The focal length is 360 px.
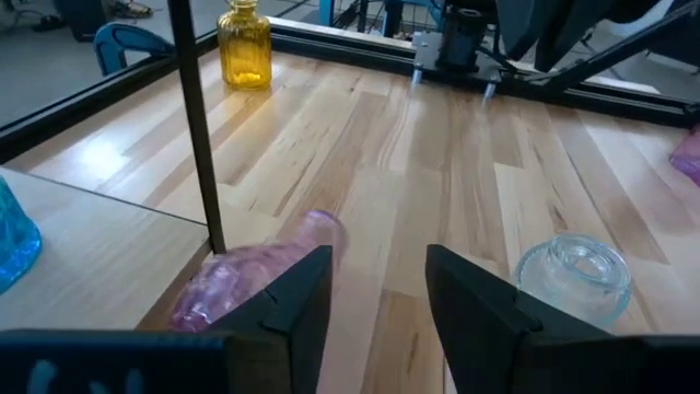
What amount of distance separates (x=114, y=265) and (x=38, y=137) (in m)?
0.234

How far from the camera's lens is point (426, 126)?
0.417 meters

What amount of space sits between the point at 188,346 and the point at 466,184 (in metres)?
0.328

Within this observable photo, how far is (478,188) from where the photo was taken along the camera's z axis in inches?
13.06

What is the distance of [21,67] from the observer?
233.7 centimetres

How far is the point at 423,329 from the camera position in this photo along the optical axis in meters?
0.214

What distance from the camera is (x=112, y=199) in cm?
20.6

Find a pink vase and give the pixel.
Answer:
(246,278)

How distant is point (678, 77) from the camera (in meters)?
3.164

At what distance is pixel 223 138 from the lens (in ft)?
1.159

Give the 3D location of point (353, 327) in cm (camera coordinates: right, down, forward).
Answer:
(0.1, 7.6, 21.0)

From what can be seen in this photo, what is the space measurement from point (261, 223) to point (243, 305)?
208 mm

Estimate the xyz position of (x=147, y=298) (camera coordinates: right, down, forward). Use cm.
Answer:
(-9.5, 4.5, 16.2)

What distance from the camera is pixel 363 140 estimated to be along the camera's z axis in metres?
0.378

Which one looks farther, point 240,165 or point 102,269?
point 240,165

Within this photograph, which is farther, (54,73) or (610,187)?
(54,73)

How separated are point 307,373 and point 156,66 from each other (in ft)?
1.575

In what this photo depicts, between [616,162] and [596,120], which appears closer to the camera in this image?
[616,162]
